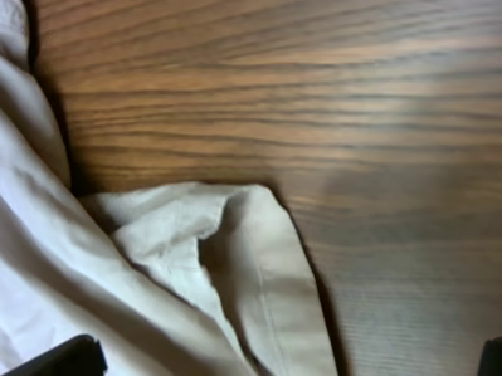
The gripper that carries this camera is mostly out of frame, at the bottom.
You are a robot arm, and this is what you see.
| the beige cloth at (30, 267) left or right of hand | Left |
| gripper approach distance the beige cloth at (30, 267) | 116 mm |
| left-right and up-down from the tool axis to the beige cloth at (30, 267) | Left 143 mm and down 51 mm |
